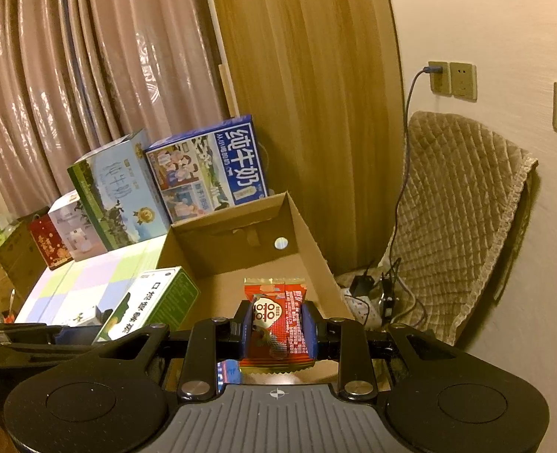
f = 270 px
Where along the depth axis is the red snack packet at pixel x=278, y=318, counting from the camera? 13.8 centimetres
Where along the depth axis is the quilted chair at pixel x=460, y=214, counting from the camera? 55.1 centimetres
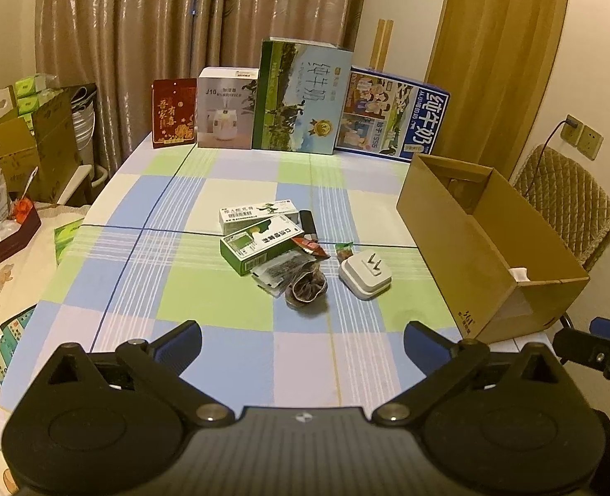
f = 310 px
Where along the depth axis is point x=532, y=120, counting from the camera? 83.6 centimetres
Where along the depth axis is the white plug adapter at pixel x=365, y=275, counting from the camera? 41.9 centimetres
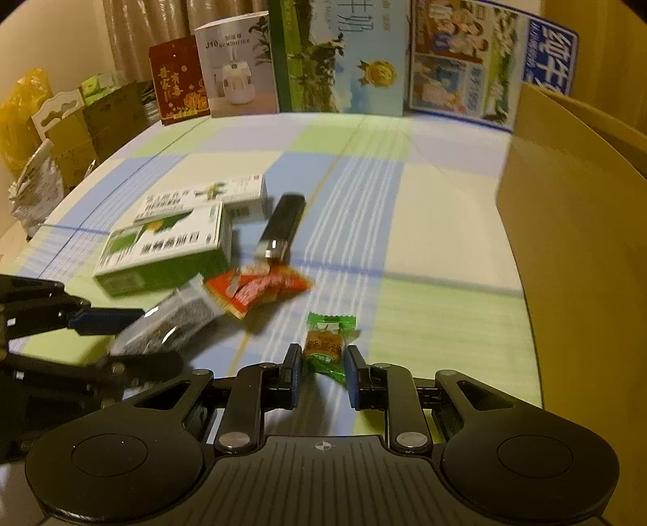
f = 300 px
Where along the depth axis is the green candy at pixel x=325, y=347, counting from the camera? 15.2 centimetres
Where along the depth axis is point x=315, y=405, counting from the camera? 15.4 centimetres
